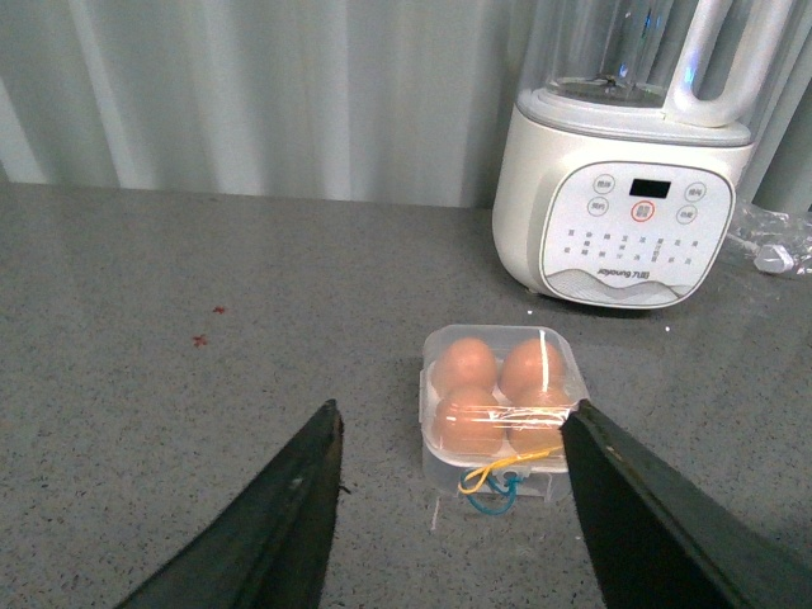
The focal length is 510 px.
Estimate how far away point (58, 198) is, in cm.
68.7
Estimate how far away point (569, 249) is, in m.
0.44
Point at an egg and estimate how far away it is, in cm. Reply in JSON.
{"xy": [466, 424], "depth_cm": 27.7}
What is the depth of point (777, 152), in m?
0.66
